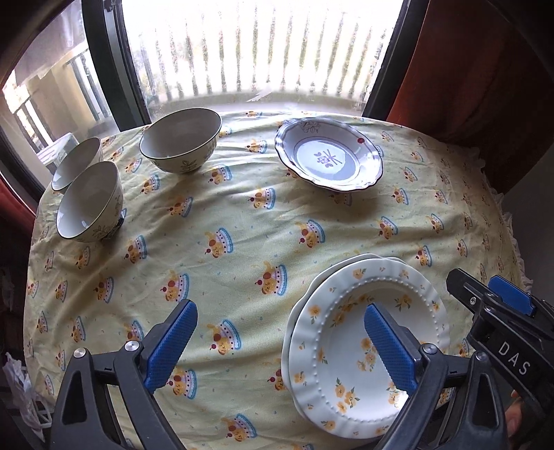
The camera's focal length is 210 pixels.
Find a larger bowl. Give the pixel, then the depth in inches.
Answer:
(180, 140), 11 inches
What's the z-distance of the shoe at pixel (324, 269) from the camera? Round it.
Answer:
I can't find the shoe in this picture.
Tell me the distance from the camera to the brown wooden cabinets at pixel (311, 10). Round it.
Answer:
No brown wooden cabinets in view, so I can't say.
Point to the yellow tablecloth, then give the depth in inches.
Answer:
(242, 215), 11 inches
